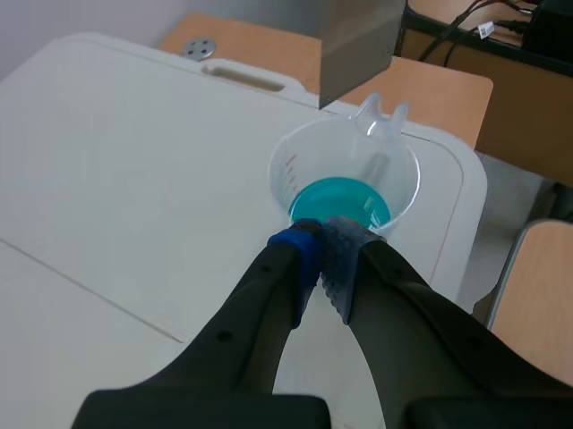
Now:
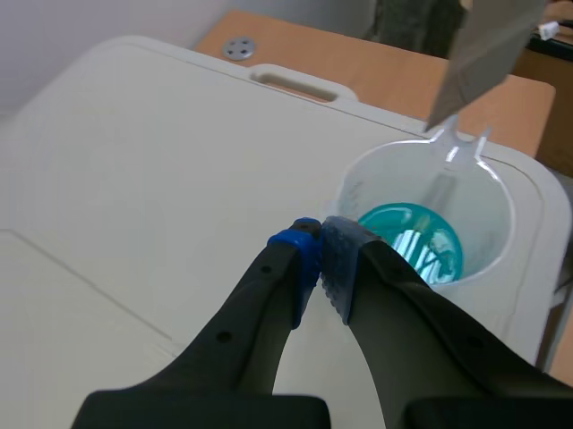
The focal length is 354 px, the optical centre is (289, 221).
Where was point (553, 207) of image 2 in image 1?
[473, 178]
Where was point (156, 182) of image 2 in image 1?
[114, 170]
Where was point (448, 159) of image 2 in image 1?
[367, 134]
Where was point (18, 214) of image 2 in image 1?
out of view
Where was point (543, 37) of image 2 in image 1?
[481, 36]
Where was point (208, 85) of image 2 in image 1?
[163, 79]
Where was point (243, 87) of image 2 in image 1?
[196, 80]
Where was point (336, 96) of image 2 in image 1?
[283, 86]
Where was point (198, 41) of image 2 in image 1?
[160, 40]
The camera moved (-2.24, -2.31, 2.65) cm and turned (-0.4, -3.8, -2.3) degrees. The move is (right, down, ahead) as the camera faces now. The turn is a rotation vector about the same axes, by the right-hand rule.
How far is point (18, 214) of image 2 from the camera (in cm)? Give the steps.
In image 1: out of view, so can't triangulate
Depth by eye: about 33.6 cm
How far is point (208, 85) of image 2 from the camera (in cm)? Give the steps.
In image 1: (163, 79)
Lens distortion: small
With the camera's turn undone = (163, 79) rotated by (0.4, 3.8, 2.3) degrees = (194, 75)
Parallax in x = 194 - 208 = -14 px
Pixels from centre = 194 - 289 = -95 px
Depth = (focal length * move right - pixels from centre * move ahead) / parallax = (354 * (-2.24) - (-95) * 2.65) / (-14) = (-792.96 - (-251.75)) / (-14) = -541.21 / (-14) = 38.7 cm
